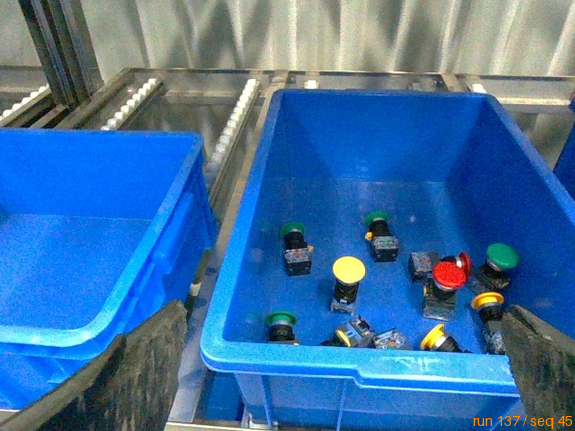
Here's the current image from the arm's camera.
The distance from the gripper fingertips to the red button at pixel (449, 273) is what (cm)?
39.7 centimetres.
